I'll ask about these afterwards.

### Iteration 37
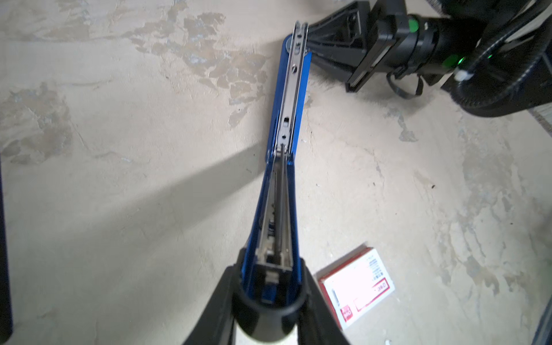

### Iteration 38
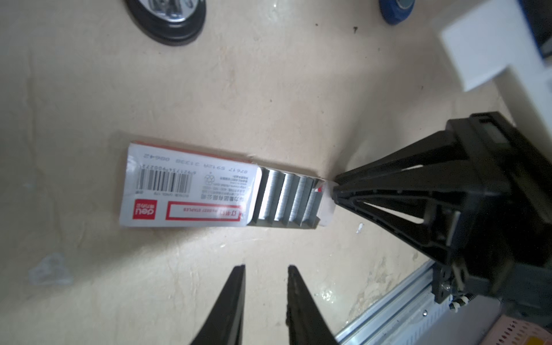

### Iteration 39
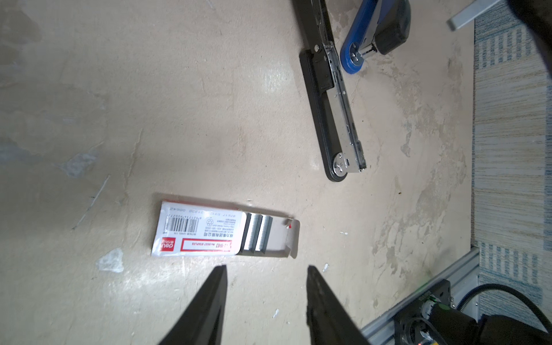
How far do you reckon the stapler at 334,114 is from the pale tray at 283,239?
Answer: Around 5.7 in.
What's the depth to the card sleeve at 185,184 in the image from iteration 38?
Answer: Around 4.2 in.
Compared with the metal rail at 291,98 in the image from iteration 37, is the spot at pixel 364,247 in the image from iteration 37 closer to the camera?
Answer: Nope.
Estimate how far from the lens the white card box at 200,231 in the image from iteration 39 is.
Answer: Around 6.4 in.
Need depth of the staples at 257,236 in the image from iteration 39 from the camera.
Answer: Around 7.6 in.
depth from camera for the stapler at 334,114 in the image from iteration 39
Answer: Around 8.7 in.
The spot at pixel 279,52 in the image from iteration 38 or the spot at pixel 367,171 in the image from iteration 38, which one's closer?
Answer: The spot at pixel 279,52 in the image from iteration 38.
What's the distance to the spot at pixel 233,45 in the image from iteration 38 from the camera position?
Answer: Around 4.5 in.
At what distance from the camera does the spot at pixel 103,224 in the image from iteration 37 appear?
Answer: Around 6.5 in.
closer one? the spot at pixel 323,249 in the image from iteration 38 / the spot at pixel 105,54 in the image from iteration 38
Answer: The spot at pixel 105,54 in the image from iteration 38.
